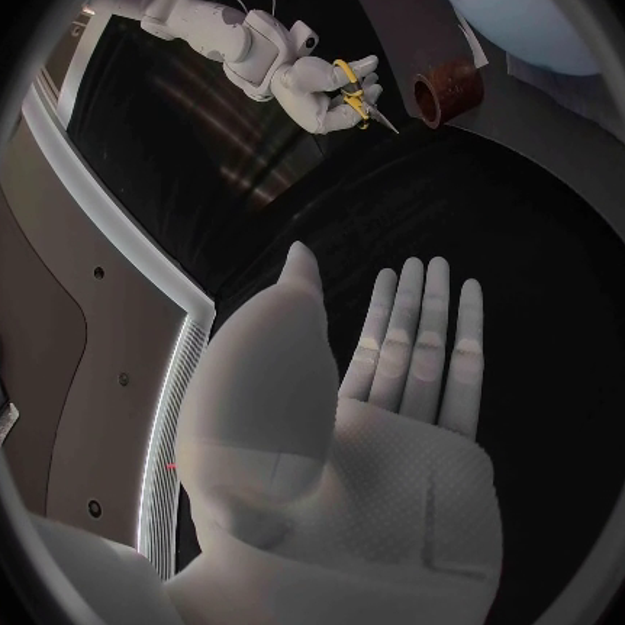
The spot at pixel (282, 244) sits one hundred nineteen centimetres from the camera.
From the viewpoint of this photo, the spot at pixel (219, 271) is one hundred forty-five centimetres away.
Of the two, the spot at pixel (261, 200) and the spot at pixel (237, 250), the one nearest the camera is the spot at pixel (261, 200).
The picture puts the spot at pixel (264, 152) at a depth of ninety-eight centimetres.
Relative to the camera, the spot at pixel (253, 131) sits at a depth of ninety centimetres.
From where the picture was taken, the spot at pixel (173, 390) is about one hundred nineteen centimetres away.
